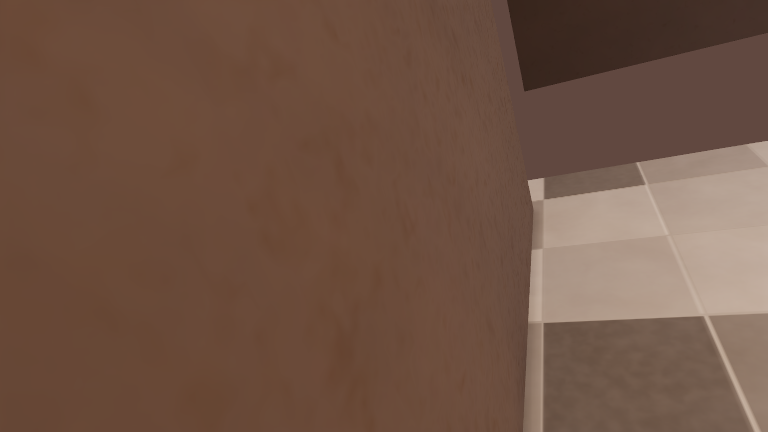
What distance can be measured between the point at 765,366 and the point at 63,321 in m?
1.614

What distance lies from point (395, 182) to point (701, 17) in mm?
4652

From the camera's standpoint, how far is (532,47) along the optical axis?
4.513m

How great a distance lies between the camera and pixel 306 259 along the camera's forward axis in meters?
0.435

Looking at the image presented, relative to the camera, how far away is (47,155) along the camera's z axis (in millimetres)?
235

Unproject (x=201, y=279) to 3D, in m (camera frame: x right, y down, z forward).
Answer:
(-0.126, 0.044, 0.316)

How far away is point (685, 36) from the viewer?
4102 mm

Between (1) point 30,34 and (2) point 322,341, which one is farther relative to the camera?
(2) point 322,341

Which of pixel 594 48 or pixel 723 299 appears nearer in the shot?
pixel 723 299

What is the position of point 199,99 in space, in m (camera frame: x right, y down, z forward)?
(-0.137, -0.086, 0.338)

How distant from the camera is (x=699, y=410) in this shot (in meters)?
1.193

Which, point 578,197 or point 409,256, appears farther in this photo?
point 578,197

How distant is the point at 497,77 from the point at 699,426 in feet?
4.417

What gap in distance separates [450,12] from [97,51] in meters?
1.082

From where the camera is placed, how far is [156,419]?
27.0cm

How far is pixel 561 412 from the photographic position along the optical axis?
1.313 meters

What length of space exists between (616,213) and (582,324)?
31.17 inches

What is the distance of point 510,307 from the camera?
1.392 metres

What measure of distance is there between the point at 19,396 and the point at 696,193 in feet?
8.121

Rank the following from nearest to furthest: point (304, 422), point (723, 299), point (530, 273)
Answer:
point (304, 422) < point (723, 299) < point (530, 273)

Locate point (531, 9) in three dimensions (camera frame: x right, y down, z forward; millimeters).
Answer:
(1411, -1975, 4359)

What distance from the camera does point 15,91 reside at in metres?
0.226

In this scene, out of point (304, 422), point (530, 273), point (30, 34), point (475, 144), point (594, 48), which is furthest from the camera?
point (594, 48)
